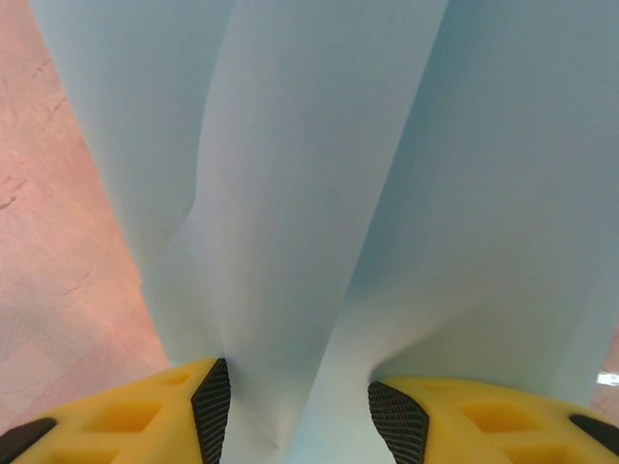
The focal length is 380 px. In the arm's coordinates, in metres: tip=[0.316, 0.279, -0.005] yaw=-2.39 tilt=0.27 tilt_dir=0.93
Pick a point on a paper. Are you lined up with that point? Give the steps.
Paper: at (309, 193)
Where the gripper would land: (311, 376)
Gap right in the image ~ 0.002 m
Gap up in the image ~ 0.050 m
Image right, in the arm's axes = (cos(yaw), sin(yaw)) = (cos(-2.39), sin(-2.39)) = (-0.731, -0.683)
Image up, in the arm's axes = (-sin(yaw), cos(yaw)) = (0.683, -0.731)
Move = gap right * image right + gap up * image up = 0.002 * (-0.731, -0.683) + 0.050 * (0.683, -0.731) = (0.033, -0.038) m
New position = tip + move = (0.316, 0.279) + (0.033, -0.038) = (0.349, 0.241) m
Distance to move = sqrt(0.033**2 + (-0.038)**2) = 0.050 m
Lined up (within 0.02 m)? 0.050 >= 0.02, so no
